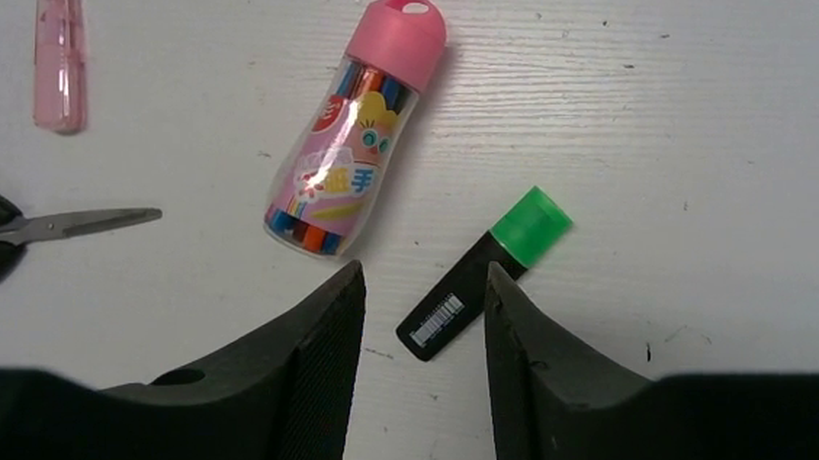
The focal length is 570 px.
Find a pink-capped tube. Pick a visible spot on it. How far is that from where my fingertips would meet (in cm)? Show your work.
Where the fingertips would meet: at (423, 275), depth ≈ 14.9 cm
Pink-capped tube: at (357, 132), depth ≈ 26.5 cm
Forward = object depth - fingertip depth = 26.5 - 14.9 = 11.6 cm
Right of the fingertips ≈ -3.5 cm
Down from the fingertips ≈ -5.3 cm
Distance = √(forward² + right² + down²) = √(11.6² + (-3.5)² + (-5.3)²) = 13.2 cm
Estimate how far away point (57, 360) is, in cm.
34.5
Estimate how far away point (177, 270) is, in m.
0.33
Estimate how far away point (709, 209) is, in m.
0.28
